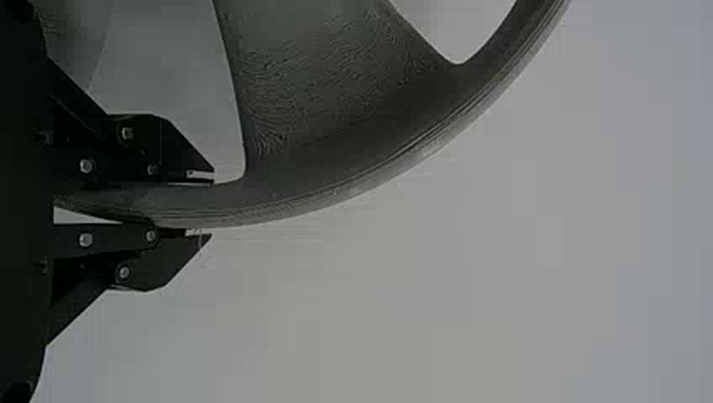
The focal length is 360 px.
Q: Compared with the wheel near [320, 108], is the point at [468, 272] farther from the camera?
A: Yes.
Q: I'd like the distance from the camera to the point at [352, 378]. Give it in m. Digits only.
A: 0.232
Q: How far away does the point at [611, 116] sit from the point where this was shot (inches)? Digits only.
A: 8.0
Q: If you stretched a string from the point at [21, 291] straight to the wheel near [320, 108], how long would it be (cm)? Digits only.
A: 9.6
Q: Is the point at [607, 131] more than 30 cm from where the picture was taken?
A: No.
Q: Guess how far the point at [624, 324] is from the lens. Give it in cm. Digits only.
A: 22.4
